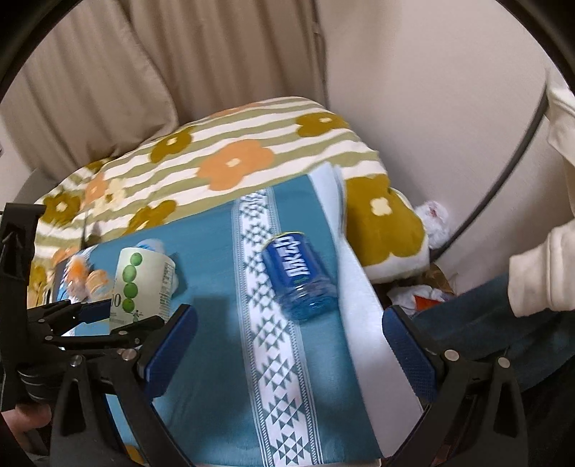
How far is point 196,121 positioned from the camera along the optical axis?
102.3 cm

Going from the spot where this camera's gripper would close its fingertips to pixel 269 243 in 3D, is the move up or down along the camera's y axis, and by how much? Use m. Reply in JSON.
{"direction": "up", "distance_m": 0.038}

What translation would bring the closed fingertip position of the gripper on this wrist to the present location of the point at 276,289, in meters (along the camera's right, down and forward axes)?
(-0.014, 0.012, 0.107)

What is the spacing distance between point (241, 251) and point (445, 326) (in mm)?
392

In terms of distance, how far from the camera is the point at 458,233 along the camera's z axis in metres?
0.380

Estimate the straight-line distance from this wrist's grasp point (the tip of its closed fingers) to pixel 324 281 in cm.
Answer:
9.9

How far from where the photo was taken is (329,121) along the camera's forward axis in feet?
2.648

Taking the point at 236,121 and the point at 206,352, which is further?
the point at 236,121

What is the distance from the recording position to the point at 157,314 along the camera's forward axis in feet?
0.573

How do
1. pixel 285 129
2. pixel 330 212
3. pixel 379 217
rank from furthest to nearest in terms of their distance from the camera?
pixel 285 129
pixel 379 217
pixel 330 212

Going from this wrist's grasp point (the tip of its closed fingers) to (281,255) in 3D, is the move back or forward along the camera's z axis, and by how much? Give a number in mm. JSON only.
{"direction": "forward", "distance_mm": 109}

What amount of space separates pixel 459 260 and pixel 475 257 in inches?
3.05

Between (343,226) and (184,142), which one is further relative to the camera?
(184,142)

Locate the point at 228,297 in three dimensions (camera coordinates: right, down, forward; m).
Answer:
(-0.079, 0.070, 0.284)

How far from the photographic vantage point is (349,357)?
221mm

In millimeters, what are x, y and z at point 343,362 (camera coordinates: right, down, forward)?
(62, 133, 219)

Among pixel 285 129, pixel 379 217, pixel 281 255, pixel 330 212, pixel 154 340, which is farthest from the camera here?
pixel 285 129

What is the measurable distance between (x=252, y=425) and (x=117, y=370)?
0.215 meters

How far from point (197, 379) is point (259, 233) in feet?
0.751

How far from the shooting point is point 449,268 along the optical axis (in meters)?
0.627

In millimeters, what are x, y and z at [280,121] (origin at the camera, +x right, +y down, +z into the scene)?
(-32, -556, 884)

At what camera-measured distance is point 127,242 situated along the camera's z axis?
370mm

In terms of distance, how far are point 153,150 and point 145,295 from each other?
1.075 metres

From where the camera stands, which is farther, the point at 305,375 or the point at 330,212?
the point at 330,212

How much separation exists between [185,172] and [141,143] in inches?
28.24

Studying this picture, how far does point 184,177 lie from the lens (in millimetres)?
754

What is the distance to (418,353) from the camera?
2.72 inches
